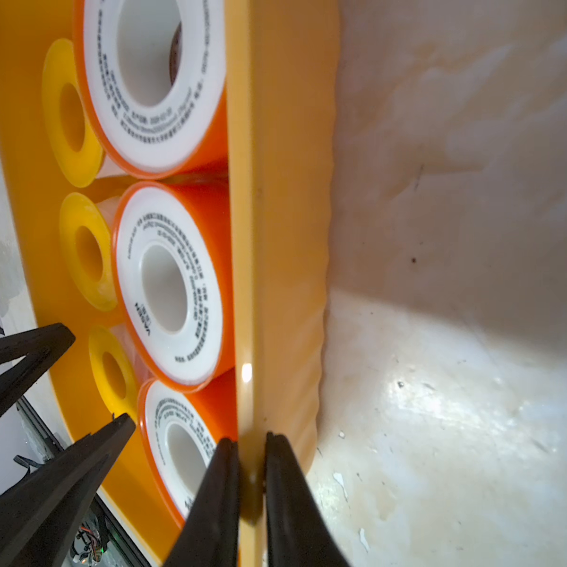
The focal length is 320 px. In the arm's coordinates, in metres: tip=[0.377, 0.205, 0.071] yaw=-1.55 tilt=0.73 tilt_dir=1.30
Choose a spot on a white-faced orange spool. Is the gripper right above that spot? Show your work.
White-faced orange spool: pixel (172, 223)
Where the gripper would land: (298, 413)
Offset right in the picture ~ -0.039 m
Offset up in the picture ~ 0.062 m
Picture right, in the arm's axes = (cos(yaw), sin(yaw)) = (cos(-1.55), sin(-1.55)) = (0.021, -1.000)
Picture up, in the arm's axes = (-sin(yaw), cos(yaw)) = (1.000, 0.021)
Move = offset right * picture right + offset up * picture up = -0.039 * (0.021, -1.000) + 0.062 * (1.000, 0.021) = (0.061, 0.040) m
New position = tip + move = (0.377, 0.205) + (0.061, 0.040) = (0.438, 0.245) m
Length of the move = sqrt(0.061**2 + 0.040**2) = 0.073 m
Lined up (within 0.02 m)? 0.073 >= 0.02, so no
